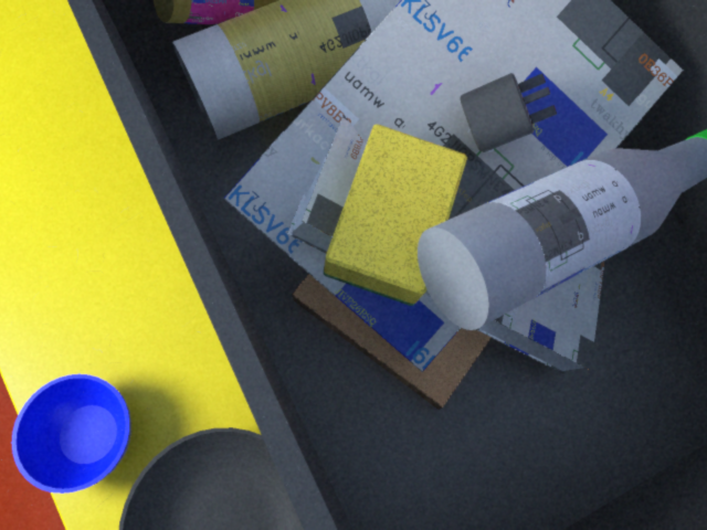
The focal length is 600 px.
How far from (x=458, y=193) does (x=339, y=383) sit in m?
0.182

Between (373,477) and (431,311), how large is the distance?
144mm

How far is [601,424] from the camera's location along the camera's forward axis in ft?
1.565

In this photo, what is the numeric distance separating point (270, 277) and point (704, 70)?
0.372 m

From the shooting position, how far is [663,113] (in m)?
0.493

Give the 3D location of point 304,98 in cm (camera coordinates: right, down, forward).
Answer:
(-4.3, -14.7, 52.8)

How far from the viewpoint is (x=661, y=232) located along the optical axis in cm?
53.2

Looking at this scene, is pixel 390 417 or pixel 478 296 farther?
pixel 390 417

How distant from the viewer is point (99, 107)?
0.569 m

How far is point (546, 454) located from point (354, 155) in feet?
0.911

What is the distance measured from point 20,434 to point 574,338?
41.9 cm

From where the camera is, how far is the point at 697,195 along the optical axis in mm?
499

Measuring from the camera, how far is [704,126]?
0.461 meters

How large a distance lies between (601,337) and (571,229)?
0.219 m

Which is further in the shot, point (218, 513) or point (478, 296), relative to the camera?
point (218, 513)

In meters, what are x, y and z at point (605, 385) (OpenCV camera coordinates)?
(0.207, 0.099, 0.487)

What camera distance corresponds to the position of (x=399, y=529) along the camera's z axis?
0.450m

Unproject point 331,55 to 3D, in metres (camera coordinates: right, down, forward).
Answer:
(-0.018, -0.177, 0.505)

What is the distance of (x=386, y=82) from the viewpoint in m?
0.412

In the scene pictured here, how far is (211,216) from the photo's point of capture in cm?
53.0
